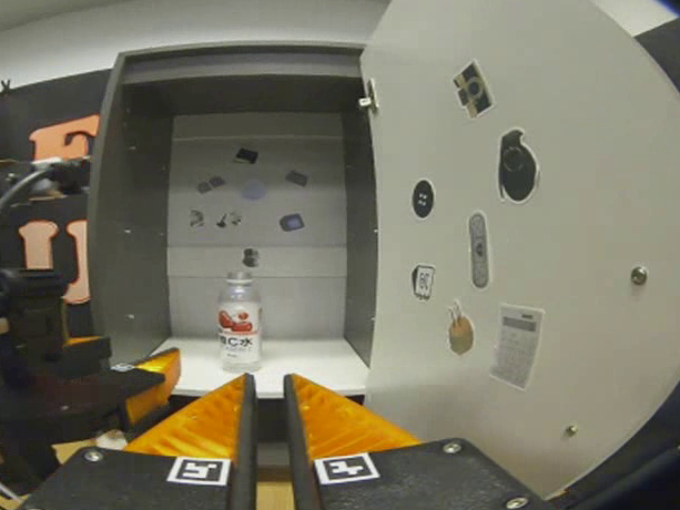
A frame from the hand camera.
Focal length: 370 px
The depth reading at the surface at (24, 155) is 646 mm.
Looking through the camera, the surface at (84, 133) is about 737 mm away.
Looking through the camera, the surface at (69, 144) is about 712 mm away.
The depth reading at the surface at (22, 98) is 614 mm.
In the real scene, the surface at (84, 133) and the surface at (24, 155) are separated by 197 mm, point to point.
